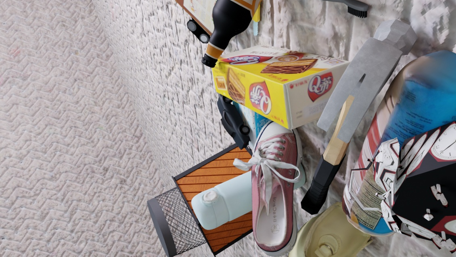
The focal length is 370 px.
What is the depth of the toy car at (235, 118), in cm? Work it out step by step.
Opposite edges: (218, 97), (248, 144)
Physical span across the line of sight ~ 10.4 cm
Apparent span = sqrt((248 - 218)**2 + (144 - 97)**2) = 56 px
Distance from the camera = focal length * physical span / apparent span = 370 * 10.4 / 56 = 68.7 cm
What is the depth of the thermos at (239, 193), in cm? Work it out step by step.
Opposite edges: (195, 215), (302, 165)
Physical span across the line of sight ~ 21.0 cm
Apparent span = sqrt((302 - 195)**2 + (215 - 165)**2) = 118 px
Distance from the camera = focal length * physical span / apparent span = 370 * 21.0 / 118 = 65.8 cm
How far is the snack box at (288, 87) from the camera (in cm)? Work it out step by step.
Opposite edges: (211, 69), (332, 92)
Physical span across the line of sight ~ 18.4 cm
Apparent span = sqrt((332 - 211)**2 + (92 - 69)**2) = 123 px
Distance from the camera = focal length * physical span / apparent span = 370 * 18.4 / 123 = 55.3 cm
